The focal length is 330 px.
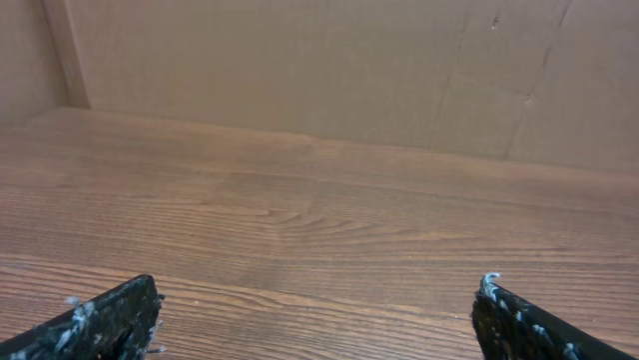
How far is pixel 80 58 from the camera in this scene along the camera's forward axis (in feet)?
1.96

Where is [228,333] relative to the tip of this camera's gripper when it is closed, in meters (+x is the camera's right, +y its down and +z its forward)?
(-0.074, 0.090, 0.166)

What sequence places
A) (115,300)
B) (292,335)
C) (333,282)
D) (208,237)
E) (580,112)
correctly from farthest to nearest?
(580,112) > (208,237) > (333,282) > (292,335) > (115,300)

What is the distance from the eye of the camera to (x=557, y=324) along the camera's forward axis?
0.07m

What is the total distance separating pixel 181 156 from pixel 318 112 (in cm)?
25.1

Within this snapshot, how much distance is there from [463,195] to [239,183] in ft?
1.08

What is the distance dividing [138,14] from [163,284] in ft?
1.60

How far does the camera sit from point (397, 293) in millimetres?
312

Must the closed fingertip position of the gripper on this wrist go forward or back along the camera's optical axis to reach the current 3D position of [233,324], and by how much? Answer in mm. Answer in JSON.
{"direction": "forward", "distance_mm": 173}

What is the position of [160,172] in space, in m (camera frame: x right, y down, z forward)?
(-0.229, -0.011, 0.462)

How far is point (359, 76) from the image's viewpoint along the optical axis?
568 millimetres

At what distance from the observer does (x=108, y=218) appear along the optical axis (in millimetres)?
367

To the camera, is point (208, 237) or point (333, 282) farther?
point (208, 237)

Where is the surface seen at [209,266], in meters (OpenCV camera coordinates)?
(-0.110, 0.085, 0.320)

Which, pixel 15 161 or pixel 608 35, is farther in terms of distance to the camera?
pixel 608 35

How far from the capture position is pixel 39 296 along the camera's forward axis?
0.900ft

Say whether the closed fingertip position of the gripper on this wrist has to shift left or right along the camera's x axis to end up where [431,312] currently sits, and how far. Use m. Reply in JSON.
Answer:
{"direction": "right", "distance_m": 0.103}

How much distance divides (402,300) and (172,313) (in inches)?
8.09

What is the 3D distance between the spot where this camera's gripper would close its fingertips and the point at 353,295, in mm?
225

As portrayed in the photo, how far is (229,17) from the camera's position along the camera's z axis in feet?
1.77

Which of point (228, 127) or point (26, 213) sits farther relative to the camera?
point (228, 127)

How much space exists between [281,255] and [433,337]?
163 mm

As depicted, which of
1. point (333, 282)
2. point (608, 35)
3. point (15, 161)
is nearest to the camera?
point (333, 282)

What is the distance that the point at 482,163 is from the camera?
58.4 centimetres

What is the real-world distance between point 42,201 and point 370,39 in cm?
51.4

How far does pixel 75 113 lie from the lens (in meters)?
0.62

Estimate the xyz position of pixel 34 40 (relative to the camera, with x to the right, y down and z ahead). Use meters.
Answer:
(-0.513, -0.250, 0.577)
